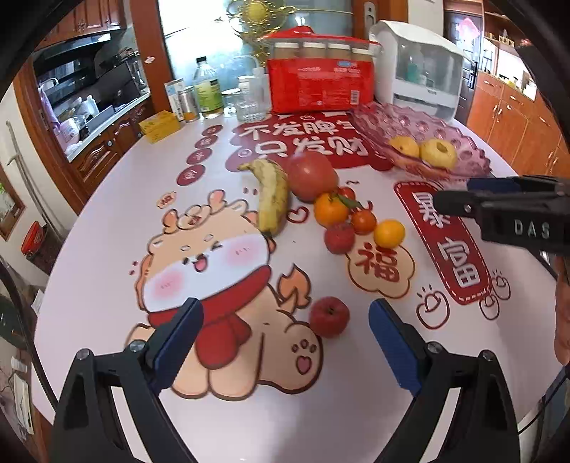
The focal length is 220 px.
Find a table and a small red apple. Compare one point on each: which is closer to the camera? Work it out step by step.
Table: pixel (107, 249), depth ≈ 26.4 cm
Small red apple: pixel (328, 317), depth ≈ 16.3 cm
Comparison: 16.3 < 26.4
Answer: small red apple
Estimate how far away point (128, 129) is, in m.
1.259
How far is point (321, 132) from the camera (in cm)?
42.0
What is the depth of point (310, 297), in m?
0.204
